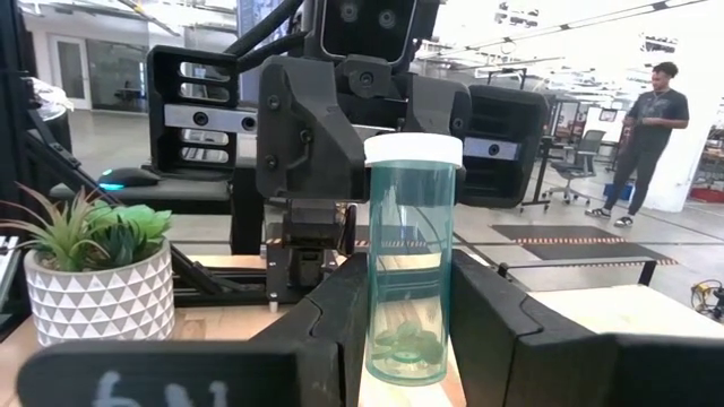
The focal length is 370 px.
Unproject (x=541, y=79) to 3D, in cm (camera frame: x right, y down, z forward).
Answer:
(234.7, -168.6, 487.9)

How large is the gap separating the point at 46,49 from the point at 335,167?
563.9cm

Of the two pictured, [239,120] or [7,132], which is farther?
[7,132]

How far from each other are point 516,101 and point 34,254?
18.30 inches

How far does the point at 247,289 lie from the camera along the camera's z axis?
1.824ft

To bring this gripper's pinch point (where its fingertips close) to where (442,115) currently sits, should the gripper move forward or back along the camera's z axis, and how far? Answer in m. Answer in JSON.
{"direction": "forward", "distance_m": 0.046}

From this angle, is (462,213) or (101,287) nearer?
(101,287)

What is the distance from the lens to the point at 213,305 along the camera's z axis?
1.763 feet

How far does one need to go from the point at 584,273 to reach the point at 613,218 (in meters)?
2.12

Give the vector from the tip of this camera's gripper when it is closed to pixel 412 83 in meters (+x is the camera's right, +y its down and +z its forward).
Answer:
(0.010, -0.072, 0.052)

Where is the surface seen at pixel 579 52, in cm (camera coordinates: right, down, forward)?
(277.0, -198.3, 470.2)

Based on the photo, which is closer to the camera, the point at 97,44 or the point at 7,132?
the point at 7,132

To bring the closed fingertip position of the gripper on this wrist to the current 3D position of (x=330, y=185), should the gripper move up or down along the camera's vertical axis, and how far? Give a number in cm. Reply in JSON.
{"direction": "up", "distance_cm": 2.5}

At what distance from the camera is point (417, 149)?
9.4 cm

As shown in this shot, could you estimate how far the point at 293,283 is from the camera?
579mm

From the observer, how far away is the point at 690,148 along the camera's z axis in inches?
184.70

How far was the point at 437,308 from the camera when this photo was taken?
9.5 centimetres

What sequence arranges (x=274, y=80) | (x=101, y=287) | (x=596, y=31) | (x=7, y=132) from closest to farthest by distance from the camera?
1. (x=274, y=80)
2. (x=101, y=287)
3. (x=7, y=132)
4. (x=596, y=31)

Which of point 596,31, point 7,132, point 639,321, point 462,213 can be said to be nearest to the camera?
point 639,321

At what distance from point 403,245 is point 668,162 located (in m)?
6.19

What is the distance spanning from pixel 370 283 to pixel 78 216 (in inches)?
15.78

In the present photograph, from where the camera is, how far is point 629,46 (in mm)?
4572

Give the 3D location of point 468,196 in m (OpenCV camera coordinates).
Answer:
(0.056, -0.005, 0.199)

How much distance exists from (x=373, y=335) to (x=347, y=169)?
0.05 metres

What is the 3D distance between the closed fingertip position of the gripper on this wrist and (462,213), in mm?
4173

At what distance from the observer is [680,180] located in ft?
15.76

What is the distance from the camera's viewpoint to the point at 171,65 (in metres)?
0.15
